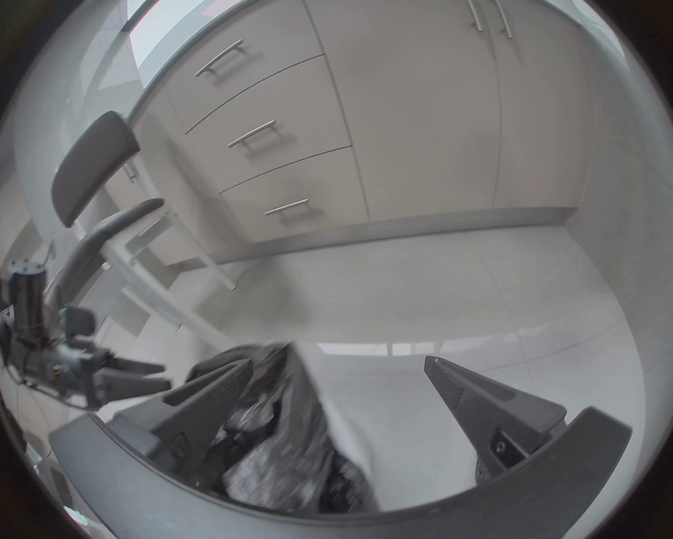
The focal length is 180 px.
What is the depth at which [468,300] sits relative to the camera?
0.380 metres

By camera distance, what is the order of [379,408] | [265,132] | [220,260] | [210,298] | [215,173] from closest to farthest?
[379,408], [265,132], [215,173], [210,298], [220,260]

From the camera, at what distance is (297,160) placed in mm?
423

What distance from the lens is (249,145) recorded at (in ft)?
1.308

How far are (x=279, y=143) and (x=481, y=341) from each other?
26.01 inches

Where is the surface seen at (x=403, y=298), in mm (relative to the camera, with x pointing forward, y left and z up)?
(444, -174, -73)

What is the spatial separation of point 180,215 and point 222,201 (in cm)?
27.2

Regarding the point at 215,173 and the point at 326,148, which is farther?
the point at 215,173

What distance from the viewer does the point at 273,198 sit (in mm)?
515

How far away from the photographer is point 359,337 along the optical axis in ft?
1.334

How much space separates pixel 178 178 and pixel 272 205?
15.13 inches

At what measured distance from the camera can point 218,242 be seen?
68.8cm

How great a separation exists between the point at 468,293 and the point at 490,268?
121 mm

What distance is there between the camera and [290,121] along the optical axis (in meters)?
0.351

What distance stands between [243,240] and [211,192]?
215 millimetres

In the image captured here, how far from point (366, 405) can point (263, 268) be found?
2.023 ft

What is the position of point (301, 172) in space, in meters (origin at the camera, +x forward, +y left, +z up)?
(0.447, 0.092, 0.261)

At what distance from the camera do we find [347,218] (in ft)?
1.758

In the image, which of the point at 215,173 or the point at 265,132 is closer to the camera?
the point at 265,132

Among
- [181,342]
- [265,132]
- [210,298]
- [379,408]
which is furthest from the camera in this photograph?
[210,298]

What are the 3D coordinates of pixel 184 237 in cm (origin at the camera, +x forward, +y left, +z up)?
(48.8, 50.1, 10.7)

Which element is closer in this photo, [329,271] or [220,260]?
[329,271]

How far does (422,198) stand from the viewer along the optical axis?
17.59 inches
